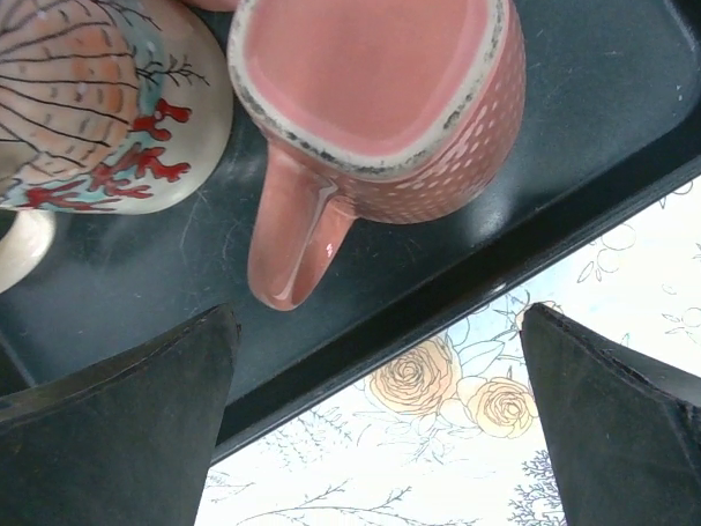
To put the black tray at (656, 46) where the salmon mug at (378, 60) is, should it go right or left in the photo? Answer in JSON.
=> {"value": "left"}
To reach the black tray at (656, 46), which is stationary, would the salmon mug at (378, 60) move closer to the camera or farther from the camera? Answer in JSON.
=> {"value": "farther"}
